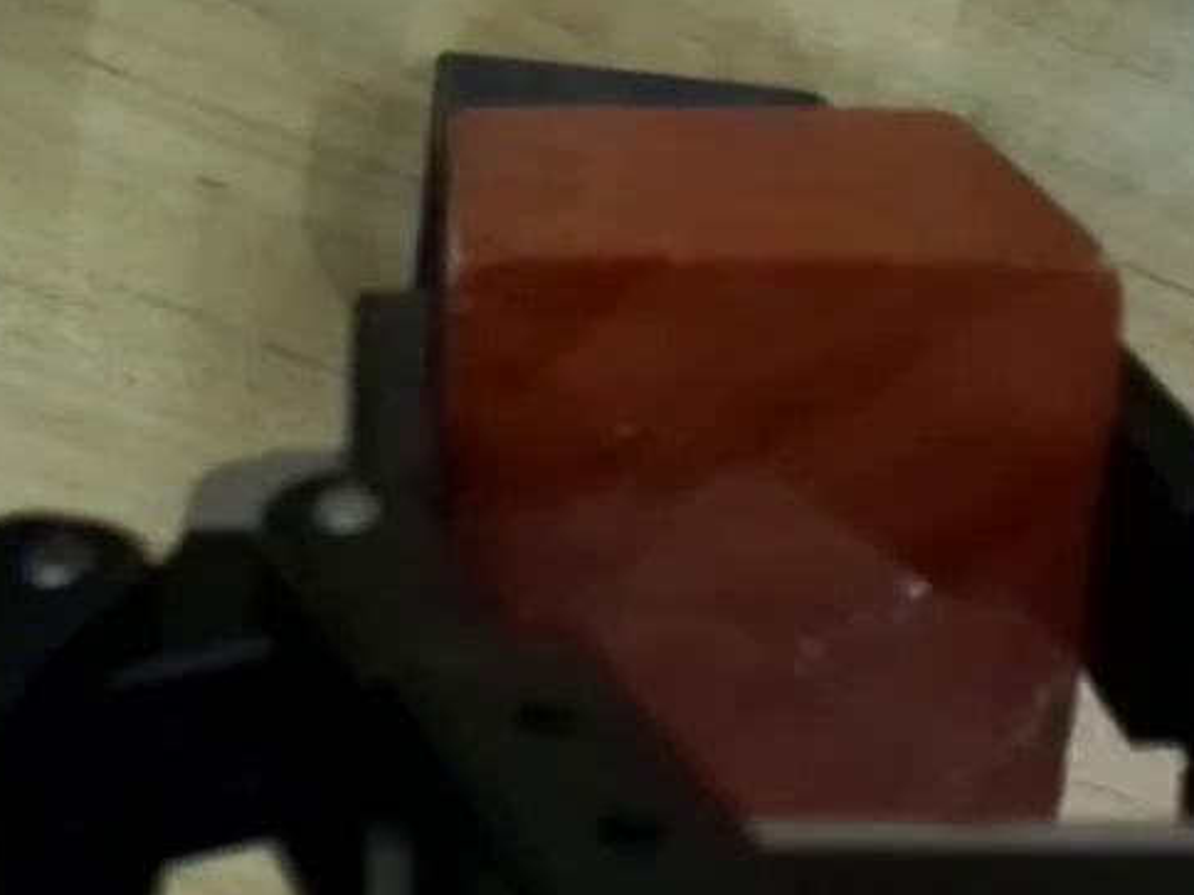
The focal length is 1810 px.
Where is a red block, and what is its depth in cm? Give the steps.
Position in the image: (778, 299)
Edge pixels: (448, 457), (1099, 469)
Span in the image = √((1099 - 448)² + (469 - 457)²) = 651 px
Real span ≈ 4.9 cm
Depth = focal length · real span / span in the image = 1810 · 4.9 / 651 = 13.6 cm
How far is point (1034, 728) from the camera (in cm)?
14.1
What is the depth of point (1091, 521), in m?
0.139
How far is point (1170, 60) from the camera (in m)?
0.229
